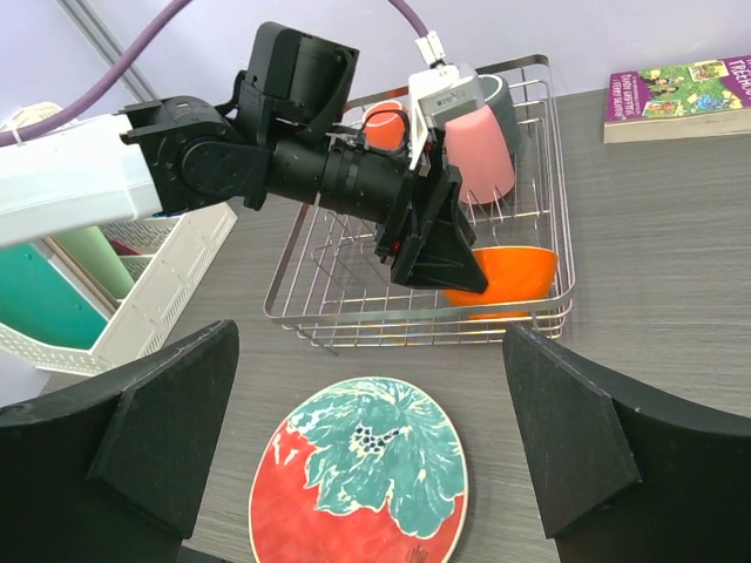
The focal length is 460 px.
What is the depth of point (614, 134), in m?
0.600
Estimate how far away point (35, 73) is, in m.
0.748
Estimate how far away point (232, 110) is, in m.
0.338
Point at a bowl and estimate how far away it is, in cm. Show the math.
Position in the image: (520, 272)
Edges: (498, 246), (502, 302)
Span in the image = √((502 - 498)² + (302 - 246)²) = 56 px
Actual span ≈ 5.1 cm
Depth = focal length × actual span / span in the image = 460 × 5.1 / 56 = 41.9 cm
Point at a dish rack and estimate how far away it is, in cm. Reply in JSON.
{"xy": [332, 293], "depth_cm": 61.8}
